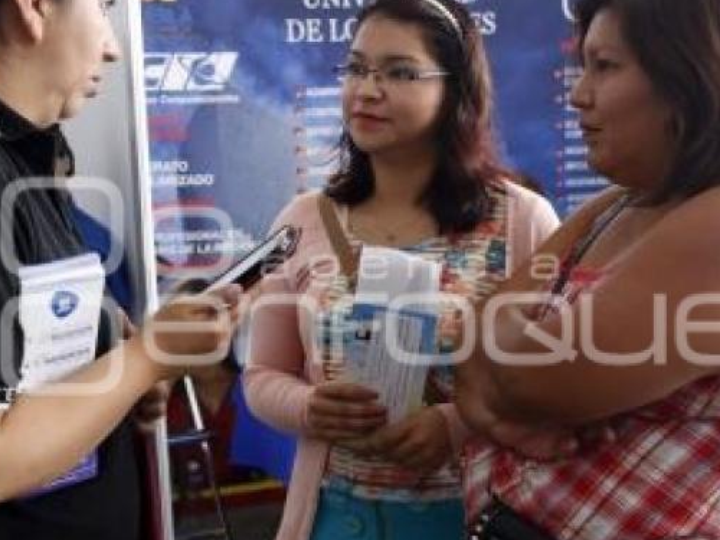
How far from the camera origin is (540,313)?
4.00 ft

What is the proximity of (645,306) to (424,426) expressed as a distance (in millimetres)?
479

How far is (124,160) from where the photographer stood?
2596 millimetres

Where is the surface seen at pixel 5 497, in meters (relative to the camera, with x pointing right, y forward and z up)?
(-0.30, 0.90, -0.19)

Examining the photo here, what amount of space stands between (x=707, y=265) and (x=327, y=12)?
3286mm

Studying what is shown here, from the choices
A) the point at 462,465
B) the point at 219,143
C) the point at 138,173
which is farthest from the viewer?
the point at 219,143

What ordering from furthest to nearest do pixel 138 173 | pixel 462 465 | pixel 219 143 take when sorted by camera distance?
pixel 219 143
pixel 138 173
pixel 462 465

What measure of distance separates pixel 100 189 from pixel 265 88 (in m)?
1.48

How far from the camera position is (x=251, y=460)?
3618 millimetres

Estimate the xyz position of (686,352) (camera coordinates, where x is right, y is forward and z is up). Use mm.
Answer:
(292, 992, -74)

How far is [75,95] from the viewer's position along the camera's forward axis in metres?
1.06

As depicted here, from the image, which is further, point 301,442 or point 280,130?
point 280,130

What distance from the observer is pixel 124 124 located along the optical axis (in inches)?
101

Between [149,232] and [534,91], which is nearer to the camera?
[149,232]

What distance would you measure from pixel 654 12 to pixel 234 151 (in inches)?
116

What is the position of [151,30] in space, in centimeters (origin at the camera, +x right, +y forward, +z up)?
(-74, 382, 85)

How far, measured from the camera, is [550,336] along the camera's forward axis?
109 cm

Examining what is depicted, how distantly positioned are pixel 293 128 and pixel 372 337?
9.08ft

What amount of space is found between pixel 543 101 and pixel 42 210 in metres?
3.68

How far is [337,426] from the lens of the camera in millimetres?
1426

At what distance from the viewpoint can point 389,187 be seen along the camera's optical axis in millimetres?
1632

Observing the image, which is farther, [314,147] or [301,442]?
[314,147]

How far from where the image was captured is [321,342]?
155cm
